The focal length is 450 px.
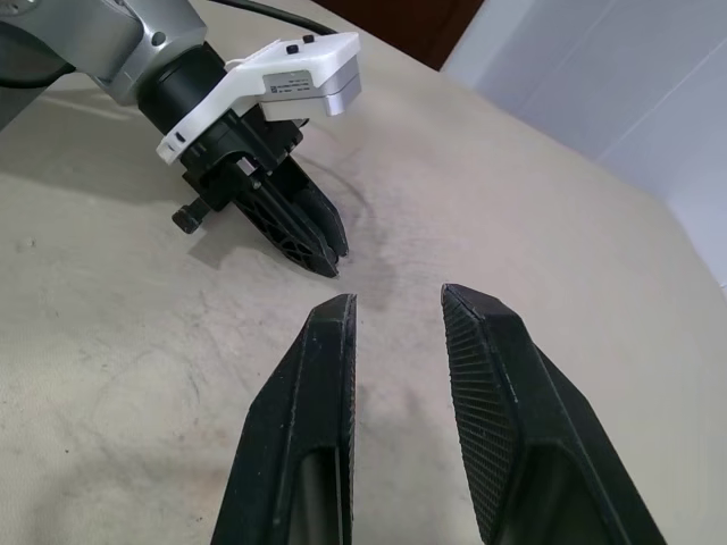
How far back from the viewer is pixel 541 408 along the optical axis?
63mm

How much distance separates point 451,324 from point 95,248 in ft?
0.627

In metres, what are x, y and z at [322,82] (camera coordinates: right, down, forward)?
(-0.015, -0.081, 0.189)

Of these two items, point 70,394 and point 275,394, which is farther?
point 70,394

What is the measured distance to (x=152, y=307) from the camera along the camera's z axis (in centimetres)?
20.9

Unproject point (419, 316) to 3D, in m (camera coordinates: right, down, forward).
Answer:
(0.038, 0.026, 0.272)

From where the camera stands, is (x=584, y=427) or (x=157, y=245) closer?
(x=584, y=427)

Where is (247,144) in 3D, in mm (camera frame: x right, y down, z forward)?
(-52, -61, 213)

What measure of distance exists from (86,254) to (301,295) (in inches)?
4.21

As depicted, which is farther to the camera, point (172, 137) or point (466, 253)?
point (466, 253)

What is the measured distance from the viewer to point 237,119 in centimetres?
21.1

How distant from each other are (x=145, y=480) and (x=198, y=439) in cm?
2.3

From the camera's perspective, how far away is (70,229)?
216 millimetres

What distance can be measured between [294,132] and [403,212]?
121 millimetres

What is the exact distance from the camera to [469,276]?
31.8cm

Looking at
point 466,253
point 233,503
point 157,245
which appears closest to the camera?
point 233,503

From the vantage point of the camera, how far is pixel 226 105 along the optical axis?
202 millimetres

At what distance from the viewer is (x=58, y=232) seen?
21.3 cm

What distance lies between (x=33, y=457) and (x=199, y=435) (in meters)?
0.056

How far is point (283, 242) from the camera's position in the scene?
0.247 meters

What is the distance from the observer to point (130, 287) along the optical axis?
21.1 centimetres

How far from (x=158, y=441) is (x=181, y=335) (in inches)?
1.92

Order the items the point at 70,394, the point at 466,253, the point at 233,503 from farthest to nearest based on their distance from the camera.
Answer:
1. the point at 466,253
2. the point at 70,394
3. the point at 233,503
